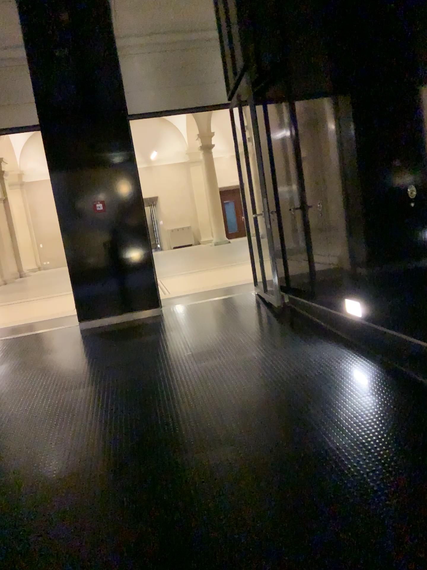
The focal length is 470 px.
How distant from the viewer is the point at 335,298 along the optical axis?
407 centimetres

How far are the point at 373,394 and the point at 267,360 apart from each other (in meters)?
0.93

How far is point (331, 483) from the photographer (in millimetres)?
2236

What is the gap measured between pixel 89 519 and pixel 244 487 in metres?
0.76

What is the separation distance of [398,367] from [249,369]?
3.61 ft

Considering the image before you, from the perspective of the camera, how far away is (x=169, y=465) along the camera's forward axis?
259cm

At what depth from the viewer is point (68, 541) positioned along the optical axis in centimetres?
211

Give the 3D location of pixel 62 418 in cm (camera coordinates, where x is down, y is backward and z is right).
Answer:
(98, -331, -105)

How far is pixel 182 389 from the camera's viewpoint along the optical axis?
3.54m

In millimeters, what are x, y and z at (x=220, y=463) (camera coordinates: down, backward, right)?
(996, -2559, 42)

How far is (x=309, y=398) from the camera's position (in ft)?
10.2

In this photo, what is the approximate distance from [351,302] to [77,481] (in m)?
2.52

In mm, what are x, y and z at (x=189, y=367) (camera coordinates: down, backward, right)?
(731, -3908, -193)

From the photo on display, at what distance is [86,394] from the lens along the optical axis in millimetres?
3678

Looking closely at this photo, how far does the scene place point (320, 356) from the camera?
3787mm

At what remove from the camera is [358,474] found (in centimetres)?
227
